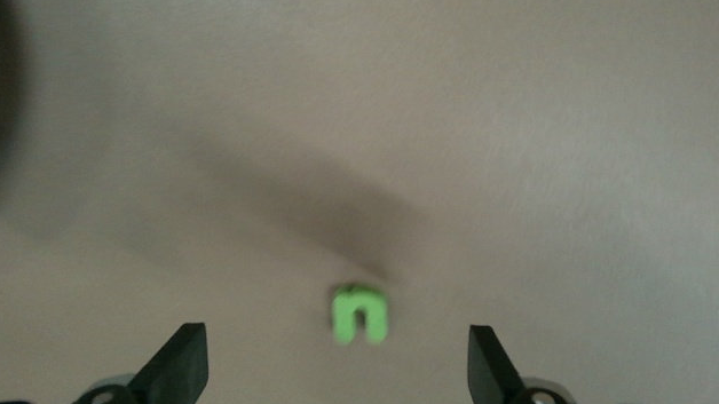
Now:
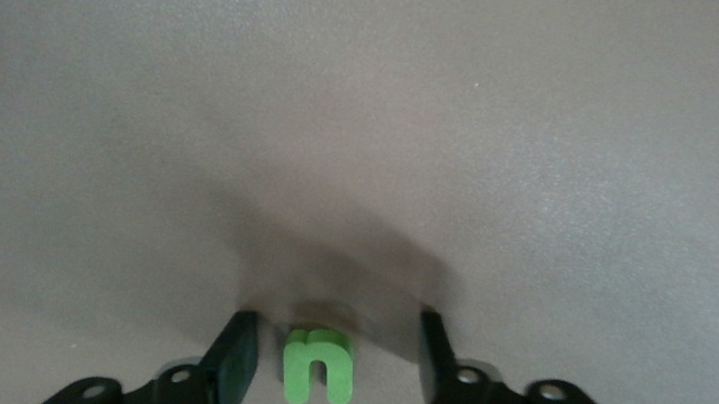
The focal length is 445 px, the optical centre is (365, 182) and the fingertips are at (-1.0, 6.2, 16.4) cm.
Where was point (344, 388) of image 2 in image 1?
[379, 329]
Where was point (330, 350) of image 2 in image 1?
[368, 301]
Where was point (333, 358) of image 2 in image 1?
[371, 307]
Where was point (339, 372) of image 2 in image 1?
[375, 317]
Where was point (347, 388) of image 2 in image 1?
[382, 329]
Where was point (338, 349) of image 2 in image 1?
[374, 300]
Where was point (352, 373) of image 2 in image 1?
[385, 317]
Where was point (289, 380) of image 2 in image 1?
[338, 326]
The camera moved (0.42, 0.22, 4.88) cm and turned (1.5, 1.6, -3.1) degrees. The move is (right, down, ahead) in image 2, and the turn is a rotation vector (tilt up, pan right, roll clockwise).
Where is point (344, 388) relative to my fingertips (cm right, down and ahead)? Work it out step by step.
Same point in image 1: (379, 329)
Lens distortion: small
With the camera's turn undone = (379, 329) rotated by (-1.5, -1.6, 3.1) degrees = (358, 342)
Shift in y = 342 − 388 = -46 px
Pixels from centre = 342 − 182 = 160 px
Depth = (focal length × move down − pixels from centre × move ahead) ÷ shift = (445 × 0.22 − 160 × 4.88) ÷ (-46) = (97.9 − 780.8) ÷ (-46) = -682.9 ÷ (-46) = 14.8 cm
Right of the camera = (x − centre x) × depth ÷ focal length = (344 − 365) × 14.8 ÷ 445 = -0.7 cm
Down from the camera = (y − centre y) × depth ÷ focal length = (388 − 182) × 14.8 ÷ 445 = 6.9 cm
Offset = (right, down, depth) − fingertips = (-0.7, 6.9, 14.8) − (-1.0, 6.2, 16.4) = (0.3, 0.7, -1.6) cm
Is that point where the fingertips would close? yes
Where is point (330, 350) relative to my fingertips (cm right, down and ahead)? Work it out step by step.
Same point in image 1: (368, 301)
Lens distortion: small
With the camera's turn undone = (368, 301) rotated by (-1.5, -1.6, 3.1) degrees = (349, 313)
Shift in y = 313 − 350 = -37 px
Pixels from centre = 313 − 182 = 131 px
Depth = (focal length × move down − pixels from centre × move ahead) ÷ shift = (445 × 0.22 − 131 × 4.88) ÷ (-37) = (97.9 − 639.28) ÷ (-37) = -541.38 ÷ (-37) = 14.6 cm
Right of the camera = (x − centre x) × depth ÷ focal length = (330 − 365) × 14.6 ÷ 445 = -1.1 cm
Down from the camera = (y − centre y) × depth ÷ focal length = (350 − 182) × 14.6 ÷ 445 = 5.5 cm
Offset = (right, down, depth) − fingertips = (-1.1, 5.5, 14.6) − (-1.0, 6.2, 16.4) = (-0.1, -0.7, -1.8) cm
Is that point where the fingertips would close? yes
